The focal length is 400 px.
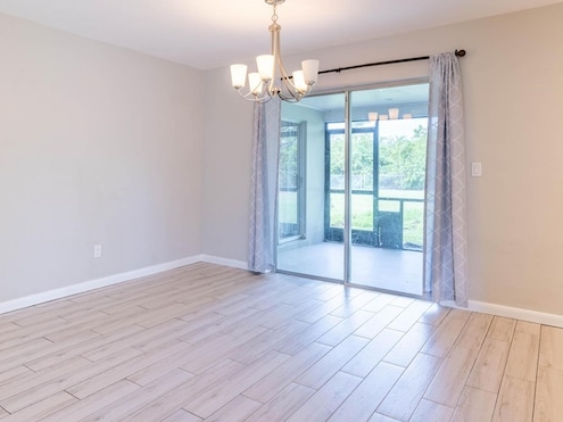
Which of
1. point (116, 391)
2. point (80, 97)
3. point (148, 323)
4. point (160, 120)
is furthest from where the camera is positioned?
point (160, 120)

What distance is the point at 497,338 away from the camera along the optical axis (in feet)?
10.3

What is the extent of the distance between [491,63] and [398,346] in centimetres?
256

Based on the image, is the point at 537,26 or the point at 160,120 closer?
the point at 537,26

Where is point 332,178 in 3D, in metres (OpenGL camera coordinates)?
(0.58, 0.38, -4.61)

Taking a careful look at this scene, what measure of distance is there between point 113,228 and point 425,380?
3.36m

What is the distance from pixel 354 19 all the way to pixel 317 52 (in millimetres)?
900

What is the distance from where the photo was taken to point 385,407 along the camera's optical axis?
2.17 metres

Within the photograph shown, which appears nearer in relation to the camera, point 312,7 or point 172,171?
point 312,7

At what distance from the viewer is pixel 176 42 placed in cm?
410

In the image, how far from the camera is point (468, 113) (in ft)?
12.2

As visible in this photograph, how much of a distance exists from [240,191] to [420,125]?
227 cm

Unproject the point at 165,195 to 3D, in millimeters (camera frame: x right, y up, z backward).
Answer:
(-1460, 200, -4896)

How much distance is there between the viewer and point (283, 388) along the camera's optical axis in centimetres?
232

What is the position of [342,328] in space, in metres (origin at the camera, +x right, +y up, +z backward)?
(0.49, -0.95, -3.27)

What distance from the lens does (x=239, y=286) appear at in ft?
14.3

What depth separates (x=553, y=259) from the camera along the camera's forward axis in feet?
11.4

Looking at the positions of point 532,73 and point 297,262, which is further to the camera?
point 297,262

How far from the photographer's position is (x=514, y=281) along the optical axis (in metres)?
3.62

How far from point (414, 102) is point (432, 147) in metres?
0.53

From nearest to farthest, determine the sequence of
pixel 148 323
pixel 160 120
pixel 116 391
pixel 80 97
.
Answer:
pixel 116 391, pixel 148 323, pixel 80 97, pixel 160 120

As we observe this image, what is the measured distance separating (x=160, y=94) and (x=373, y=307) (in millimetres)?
3399

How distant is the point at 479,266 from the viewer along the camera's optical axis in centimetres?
375
